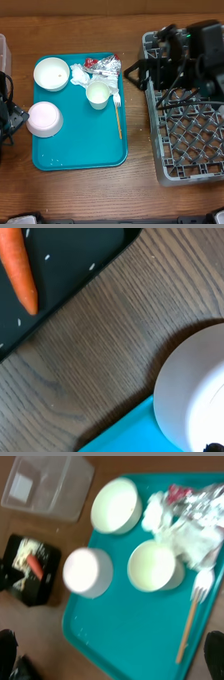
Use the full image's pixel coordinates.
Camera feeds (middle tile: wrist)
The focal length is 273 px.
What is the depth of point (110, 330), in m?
0.233
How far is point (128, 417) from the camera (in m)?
0.230
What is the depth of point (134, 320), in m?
0.230
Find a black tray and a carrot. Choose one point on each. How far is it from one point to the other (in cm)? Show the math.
Black tray: pixel (81, 257), depth ≈ 22.3 cm
Carrot: pixel (10, 257), depth ≈ 20.9 cm
Gap in the image plane ≈ 5.5 cm
Depth gap = 22.3 - 20.9 = 1.4 cm
Distance = √(gap in the image plane² + depth gap²) = √(5.5² + 1.4²) = 5.7 cm
